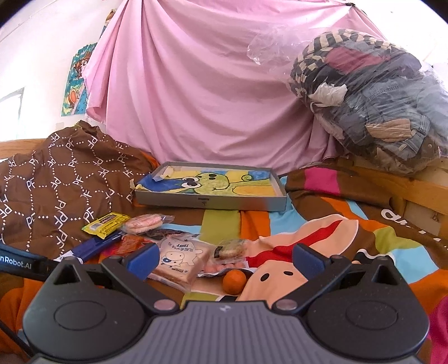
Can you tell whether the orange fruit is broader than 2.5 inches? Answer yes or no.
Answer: No.
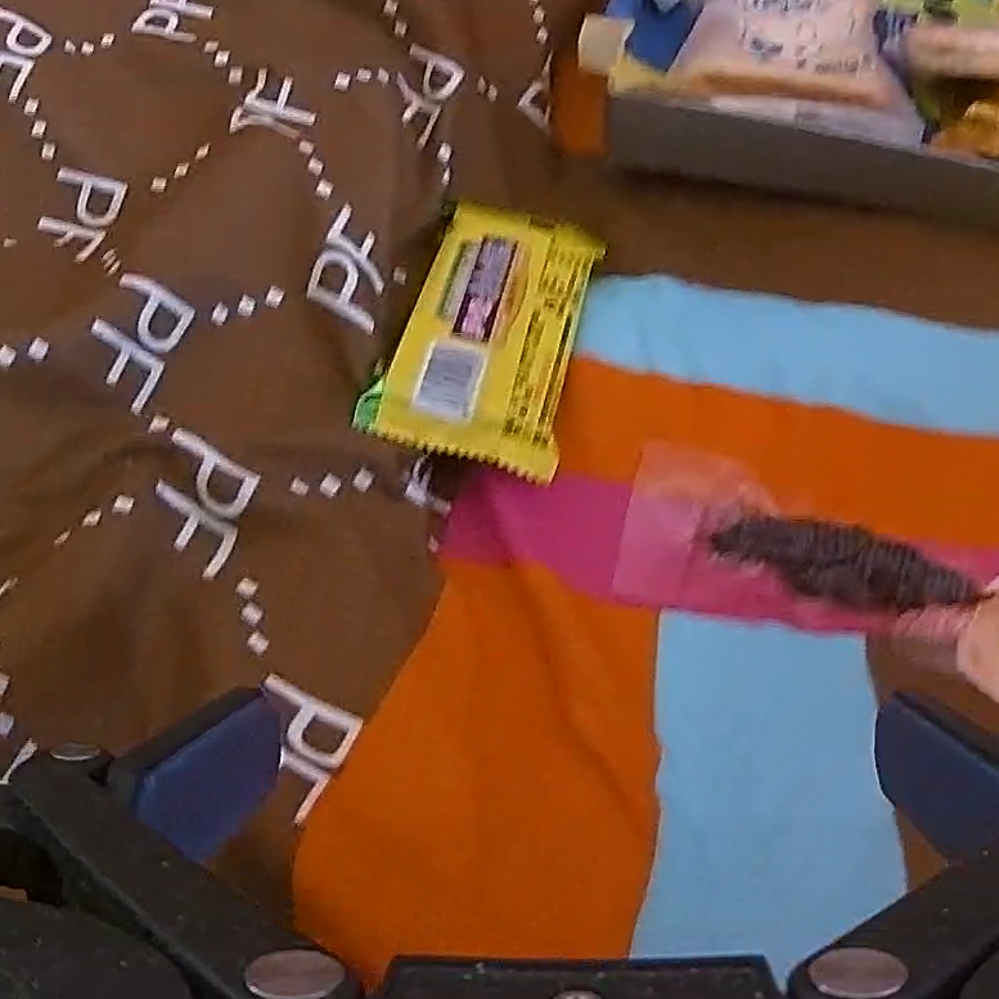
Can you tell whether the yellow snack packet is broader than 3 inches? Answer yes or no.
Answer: No.
